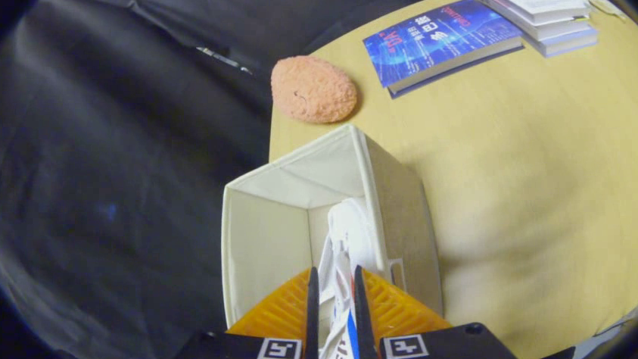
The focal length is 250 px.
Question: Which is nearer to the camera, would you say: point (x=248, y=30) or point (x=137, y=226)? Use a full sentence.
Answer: Of point (x=248, y=30) and point (x=137, y=226), nearest the camera position is point (x=137, y=226).

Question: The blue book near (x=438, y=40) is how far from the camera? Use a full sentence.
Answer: The camera is separated from the blue book near (x=438, y=40) by 309 mm.

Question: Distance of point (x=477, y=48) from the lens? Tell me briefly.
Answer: From the lens, point (x=477, y=48) is about 262 mm away.

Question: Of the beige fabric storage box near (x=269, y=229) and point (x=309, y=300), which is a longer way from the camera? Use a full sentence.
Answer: Comparing point (x=309, y=300) and the beige fabric storage box near (x=269, y=229), the more distant object is the beige fabric storage box near (x=269, y=229).

